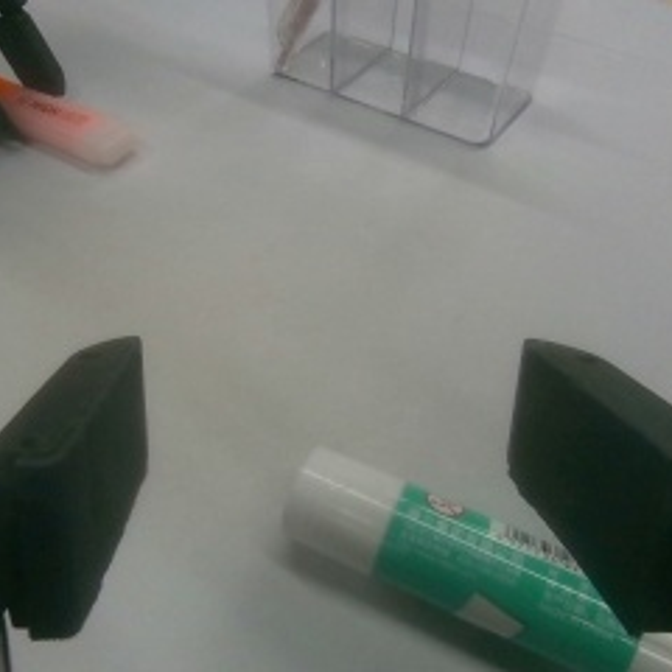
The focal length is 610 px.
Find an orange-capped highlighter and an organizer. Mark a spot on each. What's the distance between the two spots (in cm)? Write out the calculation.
Orange-capped highlighter: pixel (54, 121), depth ≈ 28.6 cm
Organizer: pixel (432, 60), depth ≈ 26.4 cm
Offset in the image plane ≈ 17.4 cm
Depth offset = 28.6 - 26.4 = 2.2 cm
Distance = sqrt(offset in the image plane^2 + depth offset^2) = sqrt(17.4^2 + 2.2^2) = 17.5 cm
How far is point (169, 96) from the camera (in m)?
0.319
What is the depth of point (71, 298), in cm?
23.1
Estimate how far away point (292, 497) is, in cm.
15.3
